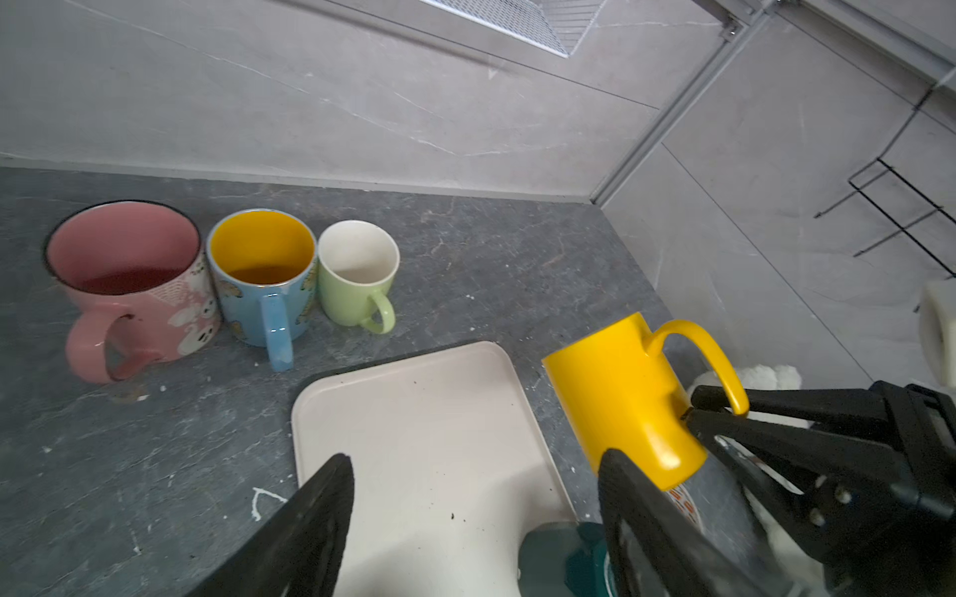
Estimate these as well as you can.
Scanning the gripper right-to-left across the camera view, does it line up with the yellow mug at <622, 396> before or after crossing where it is now?
=> before
If the aim is to nudge the yellow mug at <622, 396> so it ends up nearer the pale green mug at <356, 247>, should the gripper contact the yellow mug at <622, 396> on its right or left side from the camera's perspective?
=> right
Reading the image from its top edge downward, does the yellow mug at <622, 396> come after the pale green mug at <356, 247>?
=> yes
If both were identical tools, which would look larger to this wrist camera, the pale green mug at <356, 247> or the yellow mug at <622, 396>?
=> the yellow mug
In OpenGL-style texture coordinates with v = 0 at the bottom of the image, which has the smaller v, the pale green mug at <356, 247> or the yellow mug at <622, 396>?
=> the yellow mug
If a function returns true when its first argument is farther from the camera, does `check(the pale green mug at <356, 247>, the yellow mug at <622, 396>)` return true?
=> yes
